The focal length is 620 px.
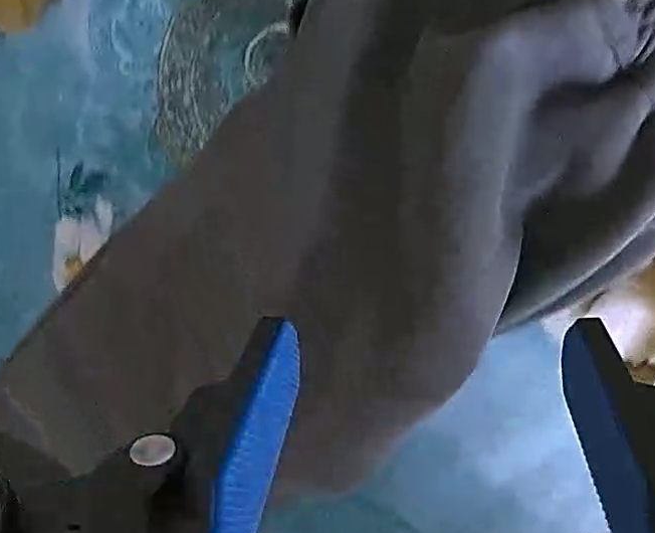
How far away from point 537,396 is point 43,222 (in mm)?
346

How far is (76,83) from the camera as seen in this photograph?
1.173 ft

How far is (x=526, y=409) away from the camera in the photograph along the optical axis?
261 mm

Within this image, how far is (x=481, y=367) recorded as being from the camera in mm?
266

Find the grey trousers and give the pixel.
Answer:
(409, 167)

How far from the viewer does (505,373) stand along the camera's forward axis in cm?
26.1

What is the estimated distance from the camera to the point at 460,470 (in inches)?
11.21

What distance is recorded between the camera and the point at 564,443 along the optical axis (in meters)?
0.257

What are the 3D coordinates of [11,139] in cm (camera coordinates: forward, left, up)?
(41.1, 23.8, 8.4)

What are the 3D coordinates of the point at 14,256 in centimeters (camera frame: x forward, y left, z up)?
(45.0, 25.1, -0.1)

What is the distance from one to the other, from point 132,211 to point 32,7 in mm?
145

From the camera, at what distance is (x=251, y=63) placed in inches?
11.24

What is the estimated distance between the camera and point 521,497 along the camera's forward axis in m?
0.275

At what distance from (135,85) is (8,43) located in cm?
14.5

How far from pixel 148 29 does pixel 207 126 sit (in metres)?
0.069
